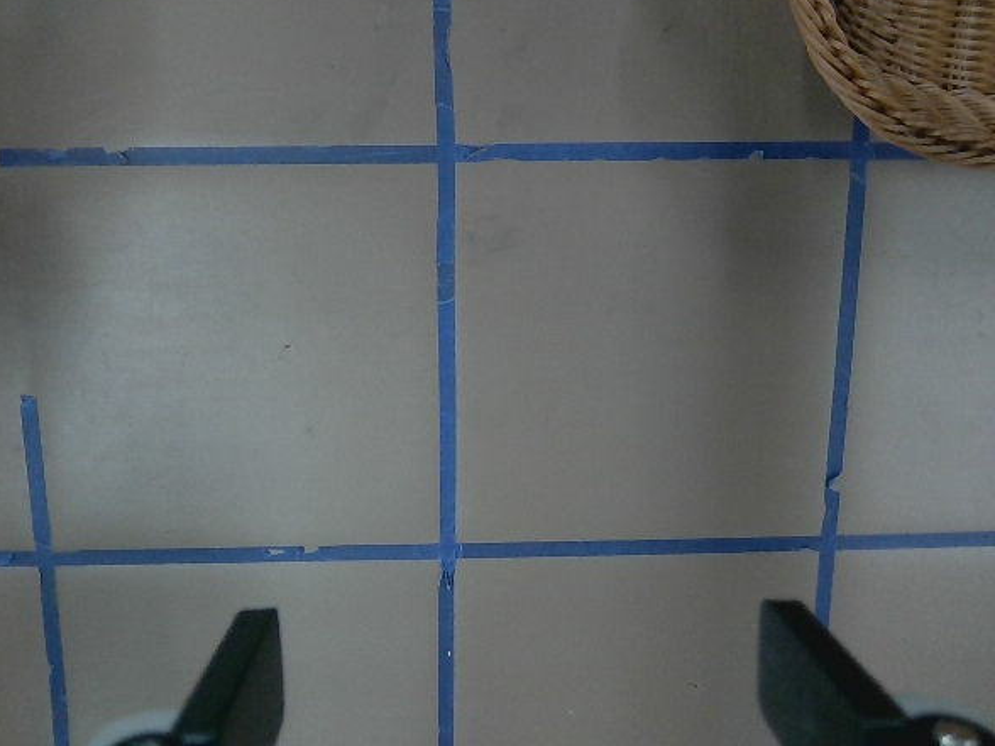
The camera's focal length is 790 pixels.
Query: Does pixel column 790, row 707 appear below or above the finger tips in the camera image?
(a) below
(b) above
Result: a
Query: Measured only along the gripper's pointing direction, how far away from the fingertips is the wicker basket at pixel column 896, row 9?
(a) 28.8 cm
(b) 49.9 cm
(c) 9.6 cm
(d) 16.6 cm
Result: a
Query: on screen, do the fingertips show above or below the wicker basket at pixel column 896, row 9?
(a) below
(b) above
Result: a
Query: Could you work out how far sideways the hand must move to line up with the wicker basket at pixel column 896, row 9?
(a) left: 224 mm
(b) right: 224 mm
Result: b
